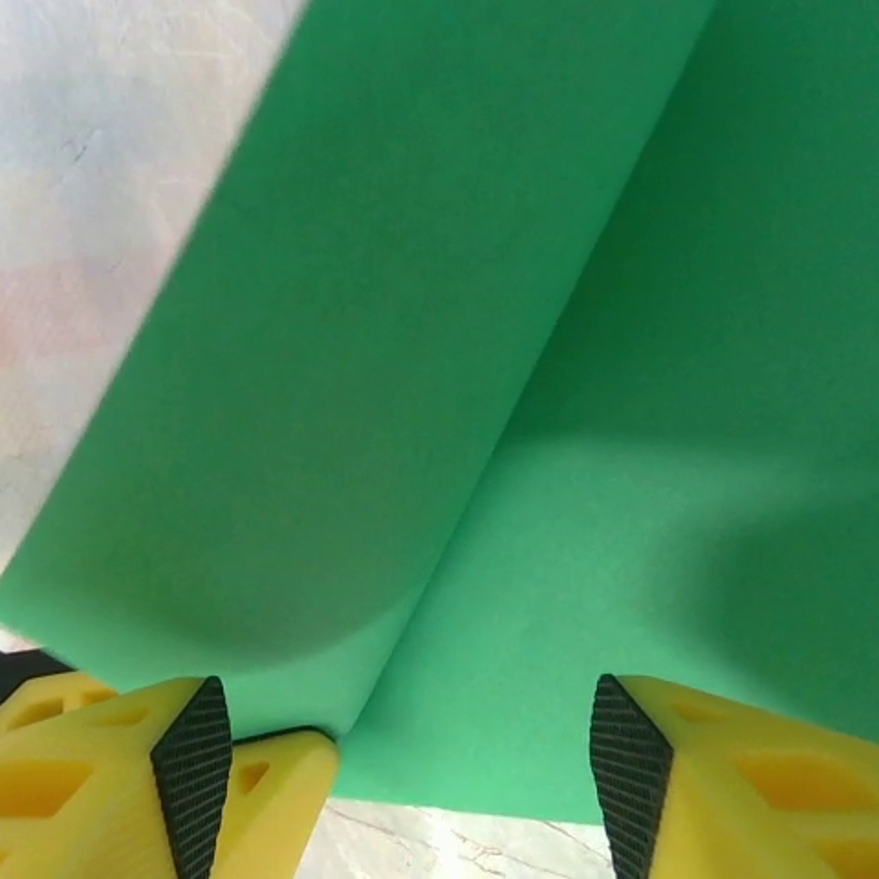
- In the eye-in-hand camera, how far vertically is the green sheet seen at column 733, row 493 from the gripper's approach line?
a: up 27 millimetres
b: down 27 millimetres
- a
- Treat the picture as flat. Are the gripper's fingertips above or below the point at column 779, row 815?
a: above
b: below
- a
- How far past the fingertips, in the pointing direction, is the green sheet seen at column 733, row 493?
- 10 millimetres
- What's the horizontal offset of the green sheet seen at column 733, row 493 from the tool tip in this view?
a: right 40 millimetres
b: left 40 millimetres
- a
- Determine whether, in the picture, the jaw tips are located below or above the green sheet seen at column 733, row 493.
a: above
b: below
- b
